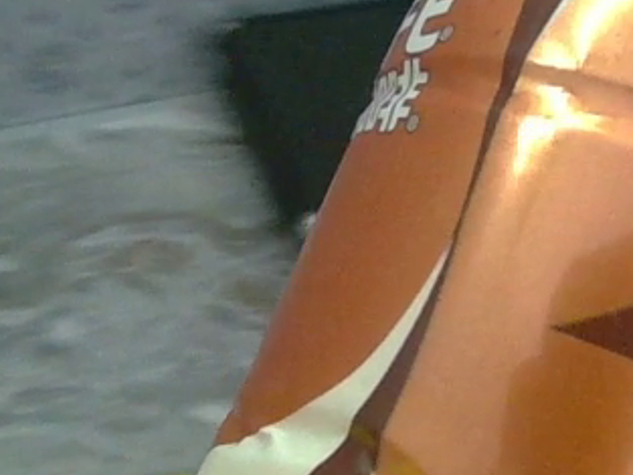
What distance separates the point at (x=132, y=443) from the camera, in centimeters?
About 48.6cm
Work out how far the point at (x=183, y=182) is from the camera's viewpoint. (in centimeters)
About 60.0cm
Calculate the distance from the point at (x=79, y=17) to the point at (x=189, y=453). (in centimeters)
About 30.9cm
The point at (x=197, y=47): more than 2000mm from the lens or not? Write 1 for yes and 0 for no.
0
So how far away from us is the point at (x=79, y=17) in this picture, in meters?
About 0.576m
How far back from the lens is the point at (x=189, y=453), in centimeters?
About 48.6cm
